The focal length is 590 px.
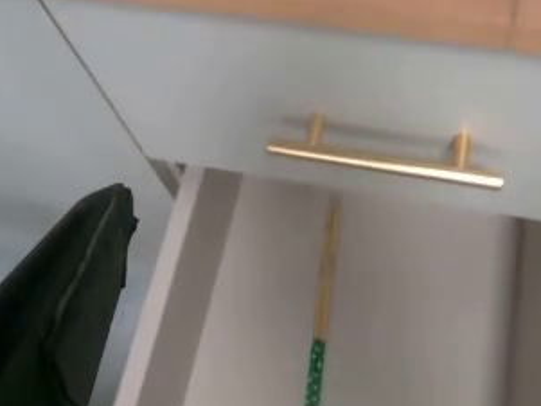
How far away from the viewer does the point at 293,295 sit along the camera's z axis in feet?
2.170

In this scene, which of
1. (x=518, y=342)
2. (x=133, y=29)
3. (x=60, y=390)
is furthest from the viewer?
(x=518, y=342)

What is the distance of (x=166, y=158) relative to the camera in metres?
0.490

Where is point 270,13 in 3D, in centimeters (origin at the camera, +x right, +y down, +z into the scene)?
(0.1, -9.5, 29.5)

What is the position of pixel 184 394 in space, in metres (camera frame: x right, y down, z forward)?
(-0.089, 0.201, 0.610)

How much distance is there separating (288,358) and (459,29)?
17.40 inches

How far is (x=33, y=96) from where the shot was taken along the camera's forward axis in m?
0.434

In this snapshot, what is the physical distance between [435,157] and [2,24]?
29.3cm

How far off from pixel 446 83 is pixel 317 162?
0.374ft

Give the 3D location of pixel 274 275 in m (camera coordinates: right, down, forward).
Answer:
(0.006, 0.084, 0.672)

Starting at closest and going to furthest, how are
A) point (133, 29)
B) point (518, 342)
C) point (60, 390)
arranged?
point (60, 390), point (133, 29), point (518, 342)

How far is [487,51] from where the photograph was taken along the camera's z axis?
298 mm

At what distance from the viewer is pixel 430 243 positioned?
2.206 feet

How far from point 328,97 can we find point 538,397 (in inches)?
13.71

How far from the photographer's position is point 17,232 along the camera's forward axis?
32.96 inches

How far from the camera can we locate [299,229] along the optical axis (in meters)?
0.691

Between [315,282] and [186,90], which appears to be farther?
[315,282]

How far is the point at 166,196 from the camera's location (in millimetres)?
573

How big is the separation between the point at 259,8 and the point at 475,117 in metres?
0.155

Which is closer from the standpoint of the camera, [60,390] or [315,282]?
[60,390]

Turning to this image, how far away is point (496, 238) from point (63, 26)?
20.59 inches

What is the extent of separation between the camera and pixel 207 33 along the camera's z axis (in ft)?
1.073
